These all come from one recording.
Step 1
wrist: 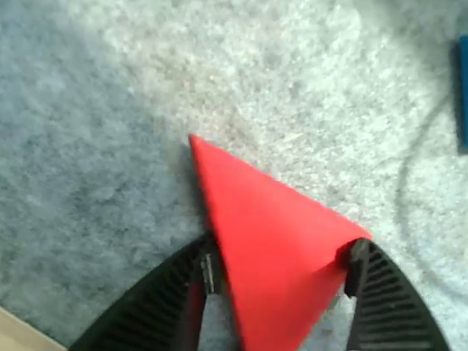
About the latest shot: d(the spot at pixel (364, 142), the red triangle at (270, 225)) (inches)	1.6
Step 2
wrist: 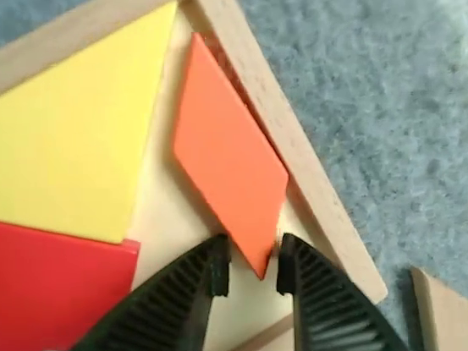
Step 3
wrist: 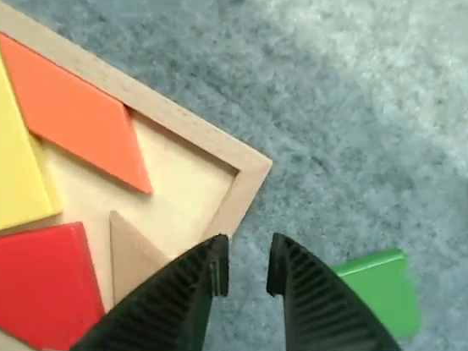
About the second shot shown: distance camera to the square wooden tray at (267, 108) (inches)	4.4
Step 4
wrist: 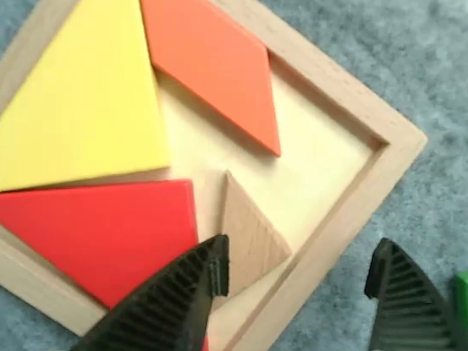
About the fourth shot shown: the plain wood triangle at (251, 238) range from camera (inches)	5.0
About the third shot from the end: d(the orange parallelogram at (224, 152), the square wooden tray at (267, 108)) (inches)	0.7
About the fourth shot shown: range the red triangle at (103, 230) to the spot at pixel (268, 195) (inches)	2.2
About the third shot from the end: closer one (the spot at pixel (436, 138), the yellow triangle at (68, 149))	yellow triangle at (68, 149)
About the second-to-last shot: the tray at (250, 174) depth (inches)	5.8
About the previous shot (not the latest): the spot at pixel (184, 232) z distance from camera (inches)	6.1
